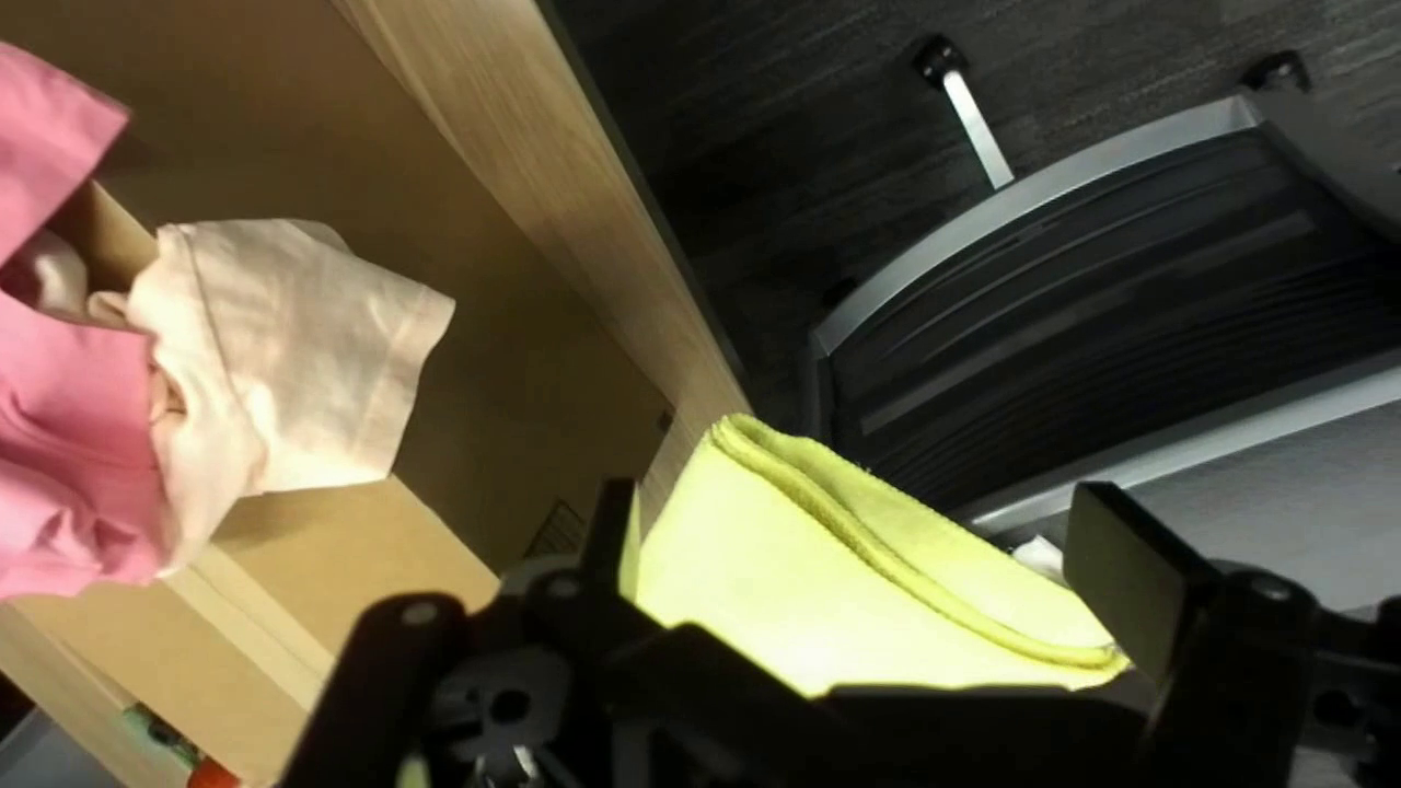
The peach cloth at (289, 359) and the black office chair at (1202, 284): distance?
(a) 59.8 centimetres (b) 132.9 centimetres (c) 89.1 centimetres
a
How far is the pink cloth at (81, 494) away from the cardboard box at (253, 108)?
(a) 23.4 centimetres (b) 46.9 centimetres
a
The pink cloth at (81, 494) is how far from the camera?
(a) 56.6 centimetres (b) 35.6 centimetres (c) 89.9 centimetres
b
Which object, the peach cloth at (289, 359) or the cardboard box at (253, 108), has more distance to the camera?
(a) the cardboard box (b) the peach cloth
a
